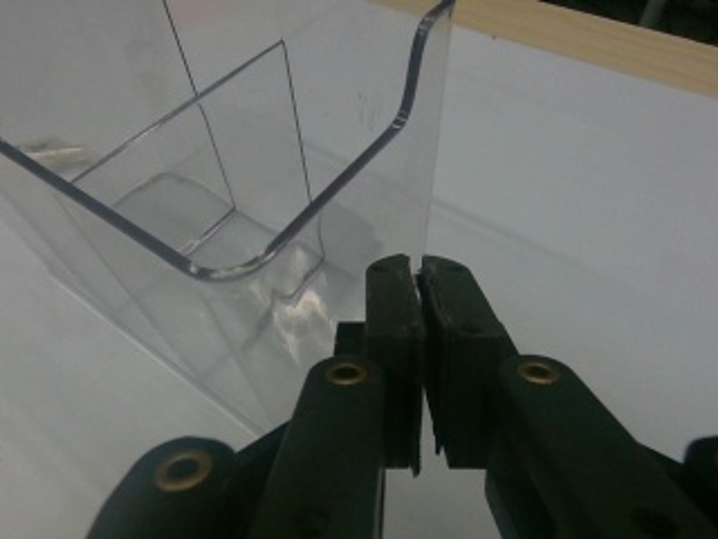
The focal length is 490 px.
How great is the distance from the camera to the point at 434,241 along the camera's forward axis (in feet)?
0.59

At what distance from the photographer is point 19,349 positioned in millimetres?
161

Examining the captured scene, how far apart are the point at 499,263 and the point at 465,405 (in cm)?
10.4

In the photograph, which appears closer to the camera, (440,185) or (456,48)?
(440,185)

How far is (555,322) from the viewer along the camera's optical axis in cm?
15.6

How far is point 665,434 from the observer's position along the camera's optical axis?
0.13 meters

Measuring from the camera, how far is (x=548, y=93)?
0.760 feet

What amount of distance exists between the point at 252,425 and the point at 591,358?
10.3 cm

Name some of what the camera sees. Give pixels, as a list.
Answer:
- clear box (178, 169)

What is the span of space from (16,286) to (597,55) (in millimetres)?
318

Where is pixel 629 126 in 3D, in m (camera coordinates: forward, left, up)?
(0.214, -0.121, 0.064)

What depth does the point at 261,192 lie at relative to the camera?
200 millimetres

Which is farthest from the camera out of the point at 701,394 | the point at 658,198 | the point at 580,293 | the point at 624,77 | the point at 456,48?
the point at 456,48

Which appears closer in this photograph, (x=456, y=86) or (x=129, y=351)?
(x=129, y=351)

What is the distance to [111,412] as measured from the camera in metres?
0.15

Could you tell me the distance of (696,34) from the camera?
1399 mm

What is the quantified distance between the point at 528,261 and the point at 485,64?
129 millimetres

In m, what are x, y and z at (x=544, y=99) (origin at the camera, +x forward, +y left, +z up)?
(0.229, -0.088, 0.081)
